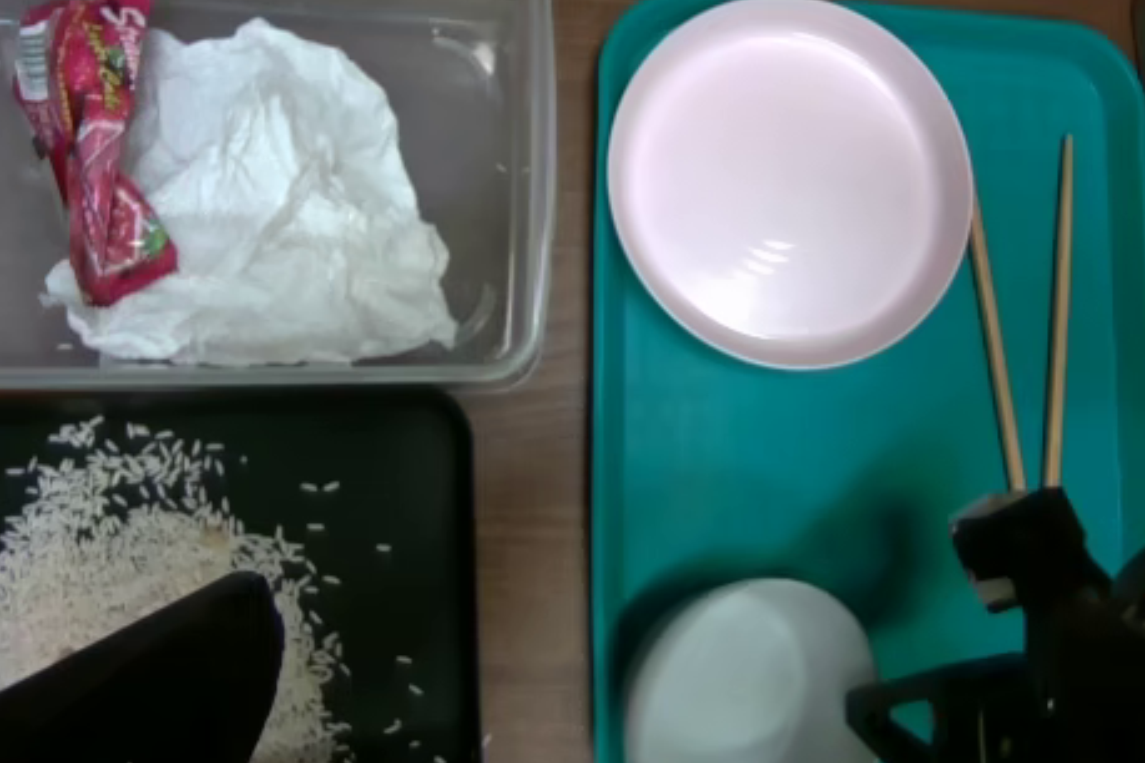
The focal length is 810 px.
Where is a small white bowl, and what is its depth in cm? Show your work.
Pixel: (754, 662)
Edge pixels: (632, 678), (874, 678)
Size in pixels = 874 - 632 = 242 px
Actual size ~ 11.1 cm
Distance = focal length * actual size / size in pixels = 810 * 11.1 / 242 = 37.2 cm
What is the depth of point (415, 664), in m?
0.364
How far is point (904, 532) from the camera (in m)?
0.414
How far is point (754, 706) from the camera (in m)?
0.355
